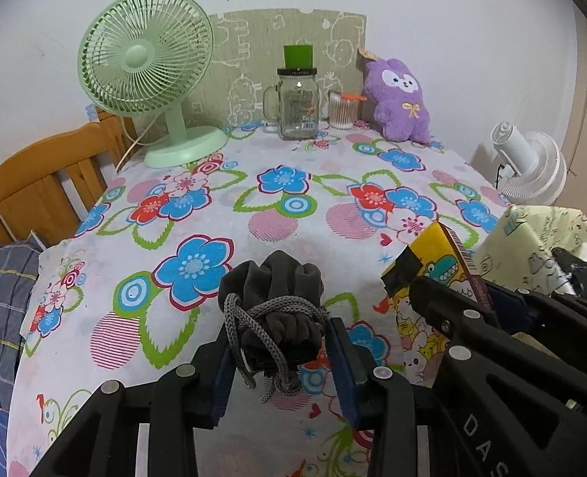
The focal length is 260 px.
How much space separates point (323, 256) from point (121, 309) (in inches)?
7.96

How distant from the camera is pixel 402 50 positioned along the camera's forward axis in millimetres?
475

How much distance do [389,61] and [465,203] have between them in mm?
401

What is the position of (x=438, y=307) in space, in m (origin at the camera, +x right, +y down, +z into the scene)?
(0.062, 0.028, 0.095)

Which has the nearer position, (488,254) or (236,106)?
(488,254)

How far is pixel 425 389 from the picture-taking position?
2.63 inches

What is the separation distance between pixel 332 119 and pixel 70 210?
0.792m

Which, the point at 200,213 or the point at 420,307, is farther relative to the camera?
the point at 200,213

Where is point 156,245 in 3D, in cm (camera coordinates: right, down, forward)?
(-15.4, 0.6, 26.3)

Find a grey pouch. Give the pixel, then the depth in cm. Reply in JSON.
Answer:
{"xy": [275, 298], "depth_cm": 10.6}

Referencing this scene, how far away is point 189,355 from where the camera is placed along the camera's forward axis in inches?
6.73

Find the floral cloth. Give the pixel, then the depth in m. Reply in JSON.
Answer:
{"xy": [237, 151], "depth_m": 0.442}

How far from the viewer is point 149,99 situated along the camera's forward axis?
1.008 ft

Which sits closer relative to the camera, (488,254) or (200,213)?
(488,254)

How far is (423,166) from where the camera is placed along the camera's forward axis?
402 mm

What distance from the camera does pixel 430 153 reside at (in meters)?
0.452

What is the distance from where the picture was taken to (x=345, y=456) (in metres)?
0.117

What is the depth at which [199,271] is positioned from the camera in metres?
0.234

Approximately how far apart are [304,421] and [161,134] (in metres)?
0.634
